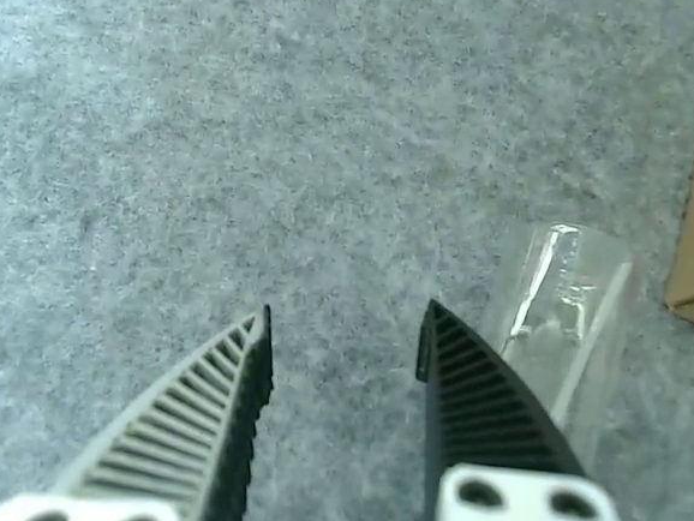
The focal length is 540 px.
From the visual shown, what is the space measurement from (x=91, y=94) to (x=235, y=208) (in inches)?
2.83

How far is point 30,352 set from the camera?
0.566 feet

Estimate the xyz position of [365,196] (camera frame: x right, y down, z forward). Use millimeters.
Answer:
(7, -24, 198)

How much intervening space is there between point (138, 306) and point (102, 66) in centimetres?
9.7

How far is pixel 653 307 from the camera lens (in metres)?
0.193

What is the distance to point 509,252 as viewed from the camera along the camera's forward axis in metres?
0.195

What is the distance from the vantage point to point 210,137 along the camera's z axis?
0.201 metres

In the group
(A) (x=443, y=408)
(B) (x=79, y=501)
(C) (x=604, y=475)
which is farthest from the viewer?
(C) (x=604, y=475)

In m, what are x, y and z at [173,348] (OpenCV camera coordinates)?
(-0.057, 0.029, 0.176)

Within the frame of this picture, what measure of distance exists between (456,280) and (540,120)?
7.6 cm

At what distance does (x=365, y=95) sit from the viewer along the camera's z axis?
21.2 cm

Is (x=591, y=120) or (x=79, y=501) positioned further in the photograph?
(x=591, y=120)

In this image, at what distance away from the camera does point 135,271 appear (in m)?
0.183

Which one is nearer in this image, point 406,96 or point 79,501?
point 79,501

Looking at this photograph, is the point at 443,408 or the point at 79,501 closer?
the point at 79,501

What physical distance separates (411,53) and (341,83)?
32 mm

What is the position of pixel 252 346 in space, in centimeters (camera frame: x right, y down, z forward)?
(-2.1, 1.9, 11.7)

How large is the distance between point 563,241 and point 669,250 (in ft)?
0.144

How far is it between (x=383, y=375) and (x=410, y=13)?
0.491 ft

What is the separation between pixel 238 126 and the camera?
203 mm

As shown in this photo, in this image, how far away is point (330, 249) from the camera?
0.191 m

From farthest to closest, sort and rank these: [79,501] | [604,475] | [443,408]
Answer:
[604,475]
[443,408]
[79,501]

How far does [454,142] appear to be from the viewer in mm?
209
